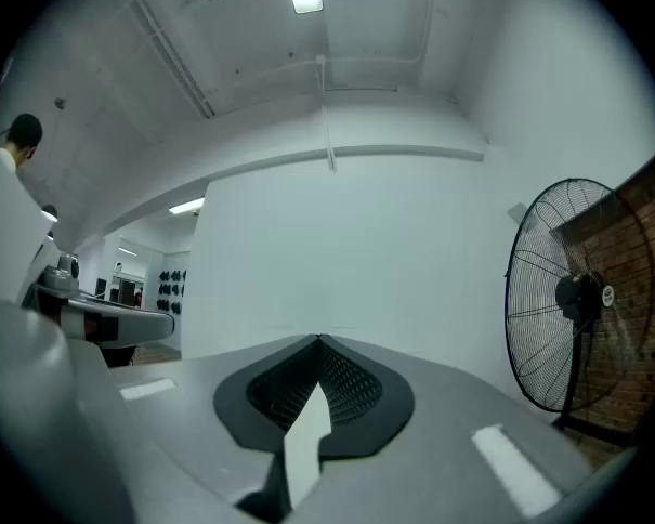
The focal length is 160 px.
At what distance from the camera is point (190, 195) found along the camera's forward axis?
1.27 meters

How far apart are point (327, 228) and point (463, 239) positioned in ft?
2.59

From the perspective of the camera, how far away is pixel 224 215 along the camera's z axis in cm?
99.7

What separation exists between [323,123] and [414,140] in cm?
75.1

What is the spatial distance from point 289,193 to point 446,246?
98.1cm

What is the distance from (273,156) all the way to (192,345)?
1398 millimetres

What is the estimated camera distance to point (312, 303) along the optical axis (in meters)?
0.78

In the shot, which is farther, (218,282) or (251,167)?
(251,167)

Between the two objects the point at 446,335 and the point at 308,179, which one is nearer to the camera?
the point at 446,335

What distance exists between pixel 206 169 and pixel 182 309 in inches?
47.05

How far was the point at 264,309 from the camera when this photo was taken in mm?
791

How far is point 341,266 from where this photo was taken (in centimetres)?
81.1

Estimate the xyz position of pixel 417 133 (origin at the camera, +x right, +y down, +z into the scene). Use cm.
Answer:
(71.0, -99.1, 98.0)

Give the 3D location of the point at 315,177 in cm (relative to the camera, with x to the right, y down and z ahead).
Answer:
(-7.6, -56.0, 99.6)

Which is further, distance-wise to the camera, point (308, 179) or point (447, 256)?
point (308, 179)

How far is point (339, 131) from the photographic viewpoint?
1053 millimetres

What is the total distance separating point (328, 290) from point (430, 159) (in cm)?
116.6

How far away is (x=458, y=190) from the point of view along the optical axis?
870 millimetres

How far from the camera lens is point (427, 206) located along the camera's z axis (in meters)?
0.86

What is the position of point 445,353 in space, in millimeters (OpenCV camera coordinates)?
(571, 444, 639)

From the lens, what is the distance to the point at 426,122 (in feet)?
3.34

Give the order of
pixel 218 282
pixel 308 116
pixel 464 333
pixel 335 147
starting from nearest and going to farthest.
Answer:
1. pixel 464 333
2. pixel 218 282
3. pixel 335 147
4. pixel 308 116

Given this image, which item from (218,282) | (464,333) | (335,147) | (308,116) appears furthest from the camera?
(308,116)
